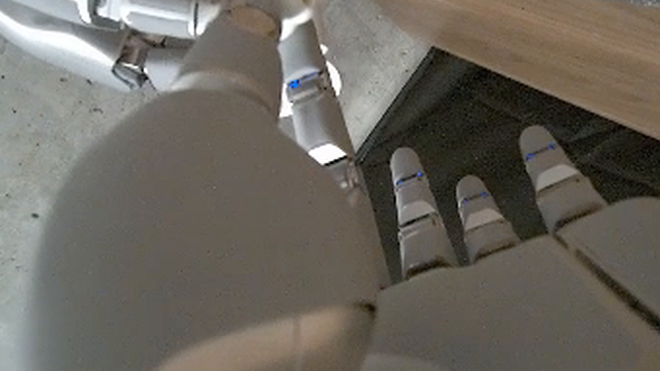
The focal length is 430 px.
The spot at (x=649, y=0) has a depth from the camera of 11.4 inches.
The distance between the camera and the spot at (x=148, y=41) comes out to 10.0 inches.
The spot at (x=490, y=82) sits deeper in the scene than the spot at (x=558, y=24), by 11.6 inches.
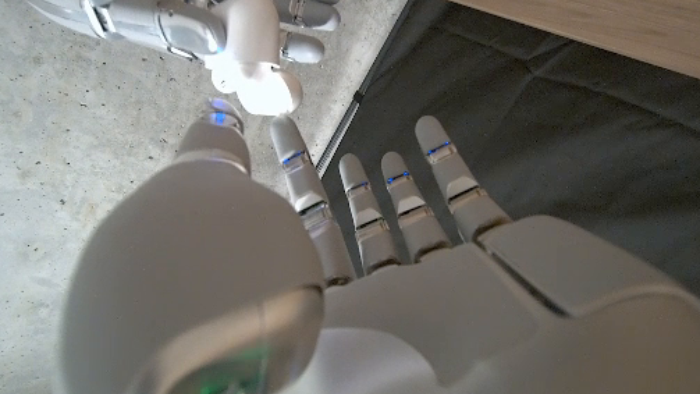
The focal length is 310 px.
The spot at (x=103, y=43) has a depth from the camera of 21.6 inches.
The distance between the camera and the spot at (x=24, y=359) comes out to 30.7 inches.
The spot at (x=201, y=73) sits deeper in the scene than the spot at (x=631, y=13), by 12.5 inches.
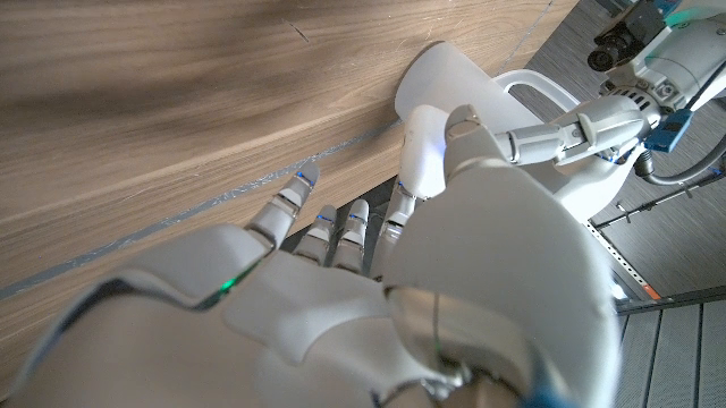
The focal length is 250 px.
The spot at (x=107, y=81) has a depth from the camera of 7.0 inches.
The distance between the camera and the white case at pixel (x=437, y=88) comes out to 15.5 inches.
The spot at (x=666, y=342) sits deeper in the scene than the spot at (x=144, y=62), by 56.2 inches.
